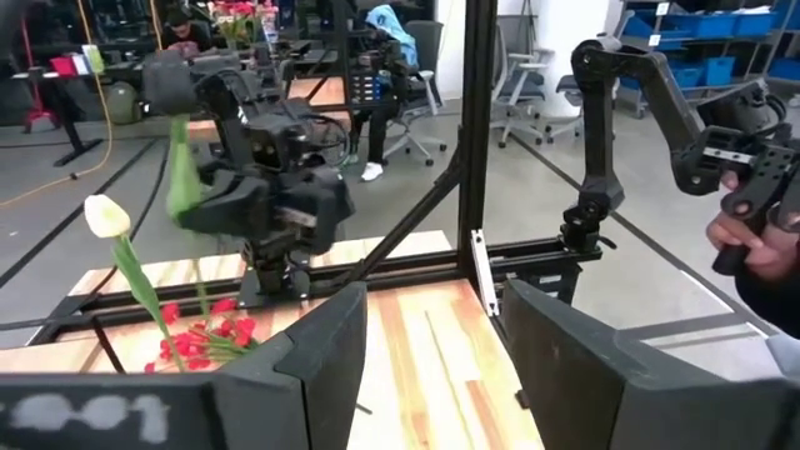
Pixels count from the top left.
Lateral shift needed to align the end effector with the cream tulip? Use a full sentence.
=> Laterally, the cream tulip lies away from the gripper tips by 30.2 cm left.
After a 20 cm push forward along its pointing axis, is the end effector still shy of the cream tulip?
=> yep
